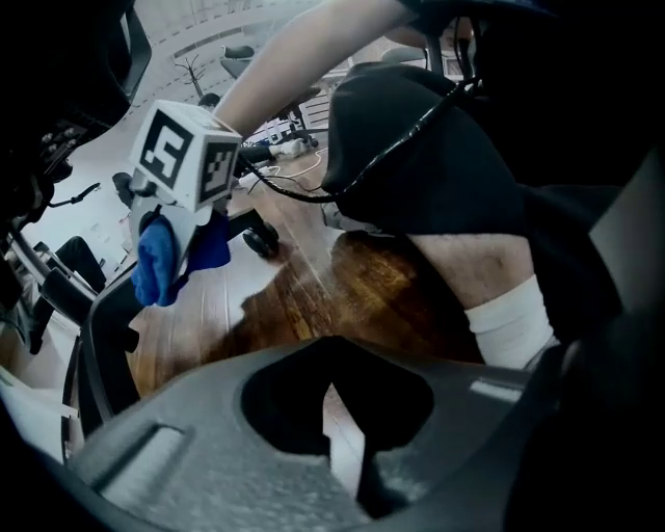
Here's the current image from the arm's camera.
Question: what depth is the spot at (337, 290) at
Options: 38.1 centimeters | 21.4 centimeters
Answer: 21.4 centimeters

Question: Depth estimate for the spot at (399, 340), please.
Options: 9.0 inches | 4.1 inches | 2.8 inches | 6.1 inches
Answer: 6.1 inches

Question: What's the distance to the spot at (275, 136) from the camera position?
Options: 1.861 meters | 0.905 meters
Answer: 1.861 meters

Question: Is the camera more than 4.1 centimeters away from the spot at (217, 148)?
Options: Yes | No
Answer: Yes

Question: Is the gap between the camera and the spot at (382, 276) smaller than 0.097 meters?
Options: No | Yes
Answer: No

